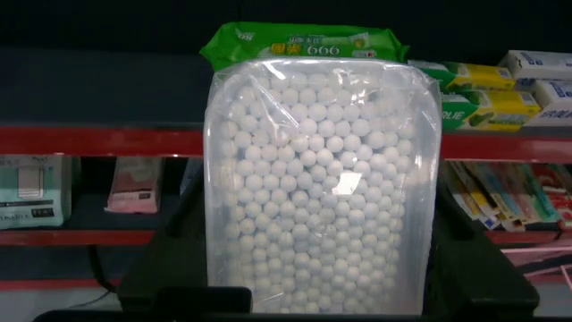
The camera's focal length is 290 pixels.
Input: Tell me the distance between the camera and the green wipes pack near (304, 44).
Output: 12.2 inches.
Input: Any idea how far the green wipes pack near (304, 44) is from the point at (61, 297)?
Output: 51.9 inches.
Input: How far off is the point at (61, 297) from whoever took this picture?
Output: 42.7 inches.
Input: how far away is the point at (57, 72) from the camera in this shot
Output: 16.1 inches.
